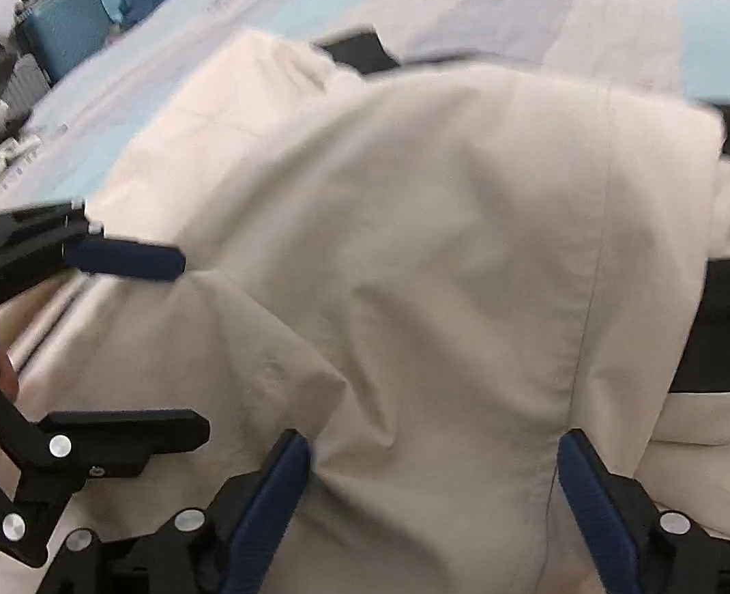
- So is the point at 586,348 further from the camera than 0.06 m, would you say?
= yep
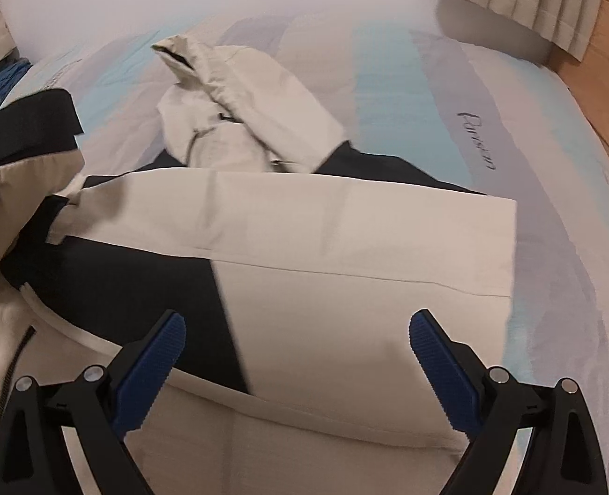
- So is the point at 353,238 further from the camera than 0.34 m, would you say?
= nope
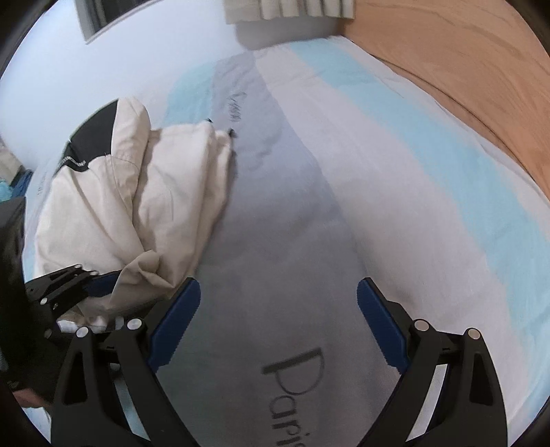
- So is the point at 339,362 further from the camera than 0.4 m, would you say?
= nope
